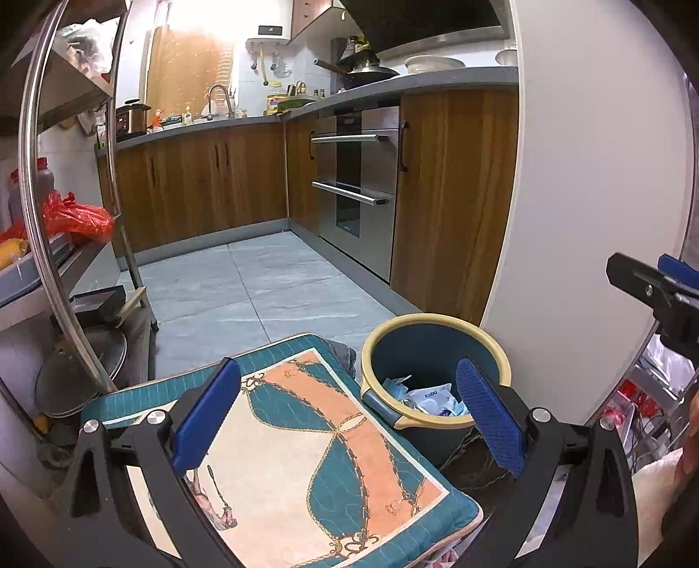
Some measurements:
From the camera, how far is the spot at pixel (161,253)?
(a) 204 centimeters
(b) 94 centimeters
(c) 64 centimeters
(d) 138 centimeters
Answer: d
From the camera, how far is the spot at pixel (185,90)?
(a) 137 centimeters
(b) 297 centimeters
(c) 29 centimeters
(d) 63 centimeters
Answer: a
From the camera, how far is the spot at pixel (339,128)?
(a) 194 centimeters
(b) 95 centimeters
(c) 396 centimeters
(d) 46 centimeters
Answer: b
